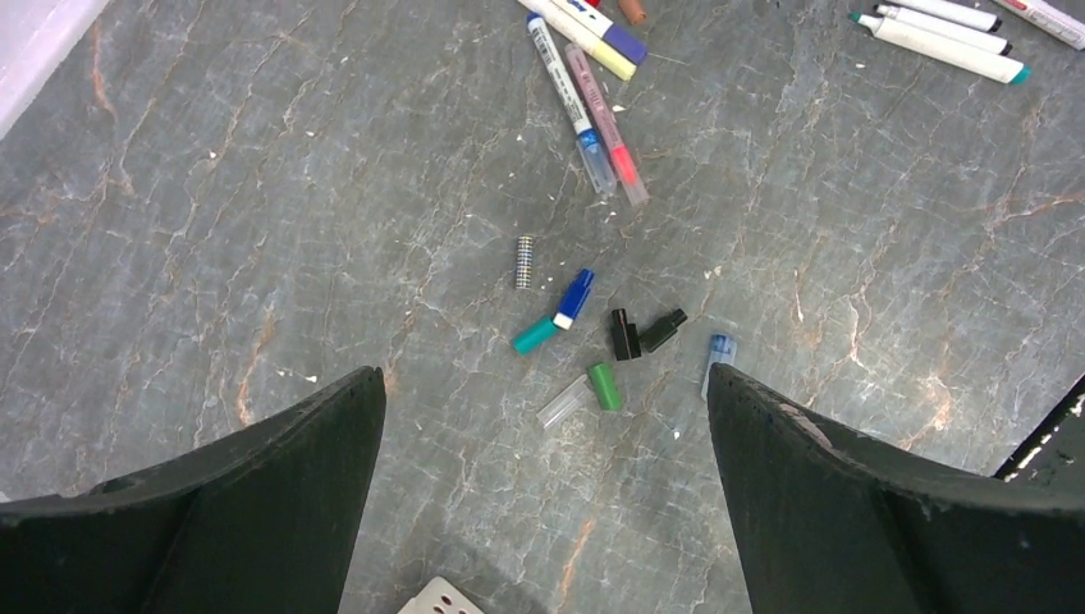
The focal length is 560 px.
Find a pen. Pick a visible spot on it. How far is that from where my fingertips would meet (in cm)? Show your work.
Where the fingertips would meet: at (543, 378), depth ≈ 14.9 cm
Pen: at (627, 173), depth ≈ 36.3 cm
Ahead = object depth - fingertip depth = 36.3 - 14.9 = 21.4 cm
Right of the fingertips ≈ 5.2 cm
Down from the fingertips ≈ -10.7 cm
Distance = sqrt(ahead^2 + right^2 + down^2) = sqrt(21.4^2 + 5.2^2 + (-10.7)^2) = 24.5 cm
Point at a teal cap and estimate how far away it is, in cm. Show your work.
Pixel: (529, 339)
Edges: (516, 350), (552, 323)
Span in the image = sqrt((552 - 516)^2 + (350 - 323)^2) = 45 px
Actual span ≈ 3.0 cm
Distance from the camera = focal length * actual span / span in the image = 560 * 3.0 / 45 = 37.3 cm
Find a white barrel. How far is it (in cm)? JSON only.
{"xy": [984, 41], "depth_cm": 34.1}
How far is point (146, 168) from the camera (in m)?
0.418
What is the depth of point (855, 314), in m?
0.351
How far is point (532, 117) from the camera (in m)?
0.383
